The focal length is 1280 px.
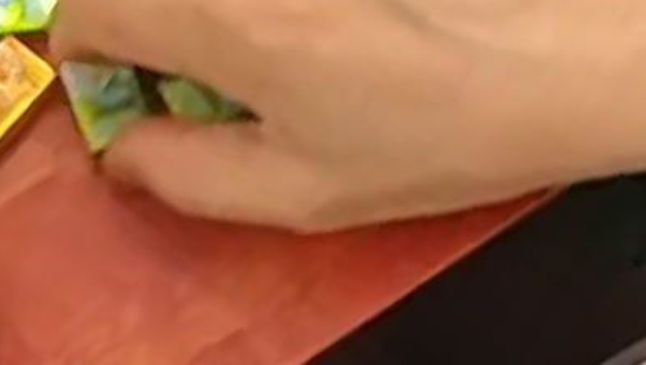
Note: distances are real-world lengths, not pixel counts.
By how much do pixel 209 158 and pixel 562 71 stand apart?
77 mm

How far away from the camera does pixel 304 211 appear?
266 millimetres

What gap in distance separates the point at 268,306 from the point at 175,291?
22mm

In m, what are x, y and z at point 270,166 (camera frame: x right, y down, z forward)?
(-0.011, -0.003, 0.269)

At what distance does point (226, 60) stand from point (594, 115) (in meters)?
0.071

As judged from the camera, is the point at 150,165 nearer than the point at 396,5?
No

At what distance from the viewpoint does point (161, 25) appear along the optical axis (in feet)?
0.826

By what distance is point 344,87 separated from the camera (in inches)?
9.67

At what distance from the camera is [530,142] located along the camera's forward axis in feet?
0.822

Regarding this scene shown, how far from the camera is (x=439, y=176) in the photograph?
252 millimetres

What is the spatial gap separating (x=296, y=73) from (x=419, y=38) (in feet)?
0.079

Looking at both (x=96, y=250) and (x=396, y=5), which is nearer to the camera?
(x=396, y=5)

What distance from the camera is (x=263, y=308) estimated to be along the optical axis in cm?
29.9

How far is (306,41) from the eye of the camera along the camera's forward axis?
0.243 meters

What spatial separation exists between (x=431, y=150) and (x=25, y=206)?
0.343 ft

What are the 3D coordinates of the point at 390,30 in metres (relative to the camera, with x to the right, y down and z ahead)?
(0.013, -0.029, 0.244)

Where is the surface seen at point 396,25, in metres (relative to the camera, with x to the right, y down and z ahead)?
(0.014, -0.030, 0.244)

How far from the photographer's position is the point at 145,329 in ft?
0.971

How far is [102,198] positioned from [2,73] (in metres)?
0.039

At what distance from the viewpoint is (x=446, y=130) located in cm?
24.8
